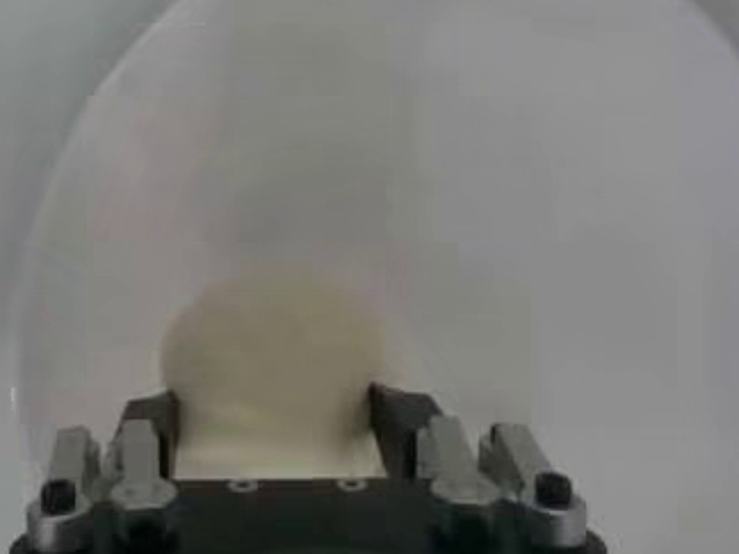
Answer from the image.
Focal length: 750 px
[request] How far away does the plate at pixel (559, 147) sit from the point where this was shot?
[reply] 30.2 cm
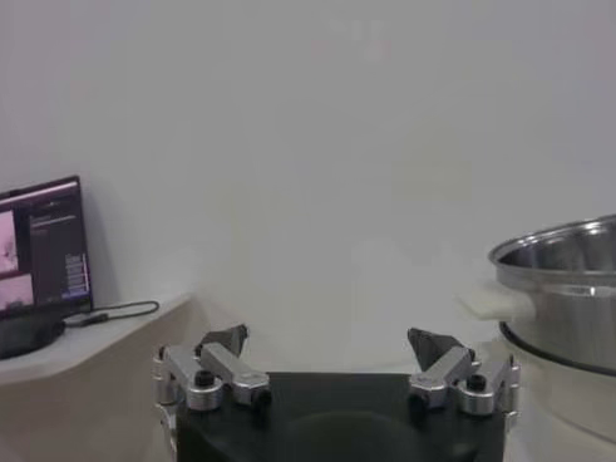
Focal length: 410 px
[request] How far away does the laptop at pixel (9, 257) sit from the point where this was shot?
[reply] 80.3 cm
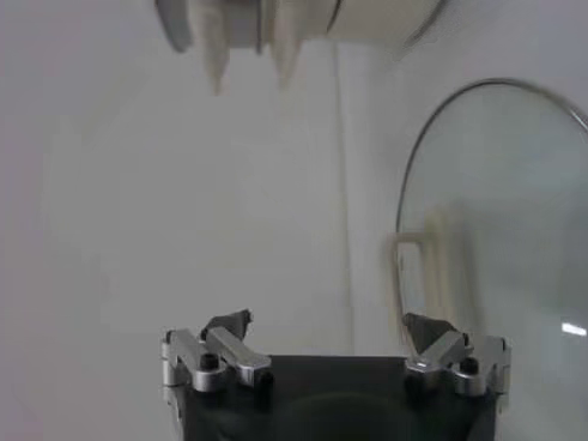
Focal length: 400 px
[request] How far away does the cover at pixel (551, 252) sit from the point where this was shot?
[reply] 22.8 cm
